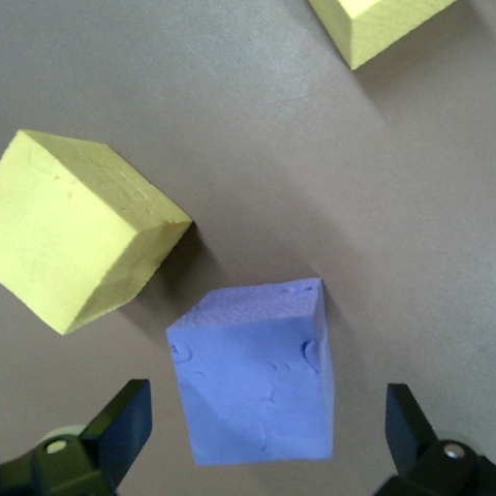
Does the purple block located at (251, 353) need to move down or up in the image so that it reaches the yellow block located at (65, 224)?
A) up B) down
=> A
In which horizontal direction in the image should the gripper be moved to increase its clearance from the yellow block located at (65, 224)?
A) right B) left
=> A
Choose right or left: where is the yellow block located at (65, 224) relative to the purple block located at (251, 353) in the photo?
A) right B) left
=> B
